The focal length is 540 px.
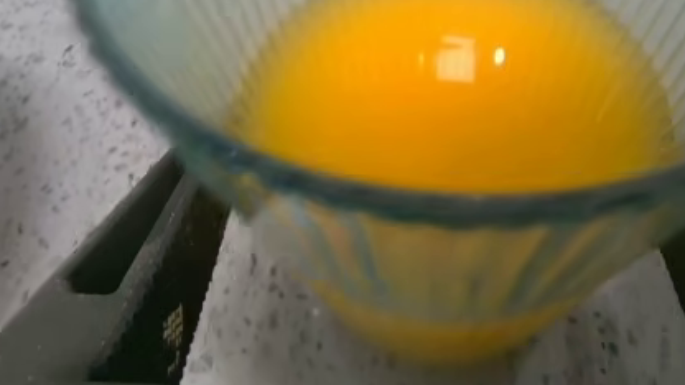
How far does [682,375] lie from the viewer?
4.92 inches

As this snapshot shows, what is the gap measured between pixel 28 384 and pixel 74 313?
0.035ft

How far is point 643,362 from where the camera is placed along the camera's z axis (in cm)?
12.8

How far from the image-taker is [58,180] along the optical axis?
0.577 ft

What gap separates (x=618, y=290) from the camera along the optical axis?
5.36 inches

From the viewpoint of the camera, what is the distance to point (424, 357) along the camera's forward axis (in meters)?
0.133

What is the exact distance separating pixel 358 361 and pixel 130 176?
0.299 feet

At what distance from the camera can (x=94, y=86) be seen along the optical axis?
0.193 metres

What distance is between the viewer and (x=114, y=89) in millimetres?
191

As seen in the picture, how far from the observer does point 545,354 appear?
0.433 feet

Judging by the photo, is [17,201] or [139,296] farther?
[17,201]

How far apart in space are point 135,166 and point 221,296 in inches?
2.12

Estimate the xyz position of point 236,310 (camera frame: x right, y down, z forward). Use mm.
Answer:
(-28, 31, 148)

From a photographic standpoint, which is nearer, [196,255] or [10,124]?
[196,255]

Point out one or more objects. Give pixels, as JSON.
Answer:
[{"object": "cup", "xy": [471, 237]}, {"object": "liquid", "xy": [455, 73]}]

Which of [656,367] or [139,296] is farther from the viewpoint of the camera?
[656,367]

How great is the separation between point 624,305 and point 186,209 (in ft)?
0.363

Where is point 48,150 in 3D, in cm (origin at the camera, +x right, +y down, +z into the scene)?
(-9.5, -1.4, 18.2)
